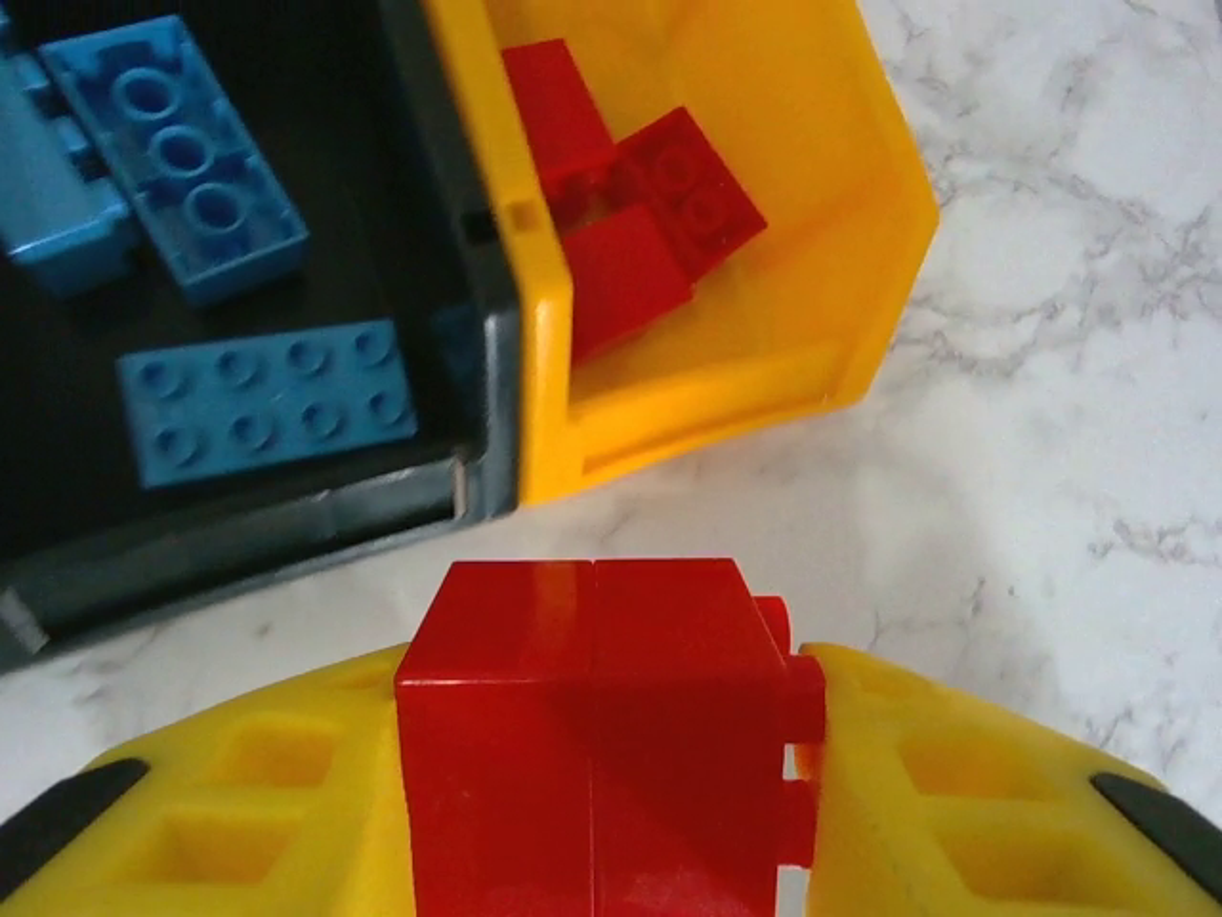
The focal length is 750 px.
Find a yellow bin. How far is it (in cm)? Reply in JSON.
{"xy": [846, 256], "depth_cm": 21.8}
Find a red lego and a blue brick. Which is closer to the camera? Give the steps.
Red lego: at (600, 717), depth ≈ 7.6 cm
Blue brick: at (249, 402), depth ≈ 18.0 cm
Compare the depths: 7.6 < 18.0
Closer: red lego
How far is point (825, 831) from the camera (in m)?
0.08
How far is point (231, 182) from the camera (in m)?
0.19
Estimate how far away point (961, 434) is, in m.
0.30
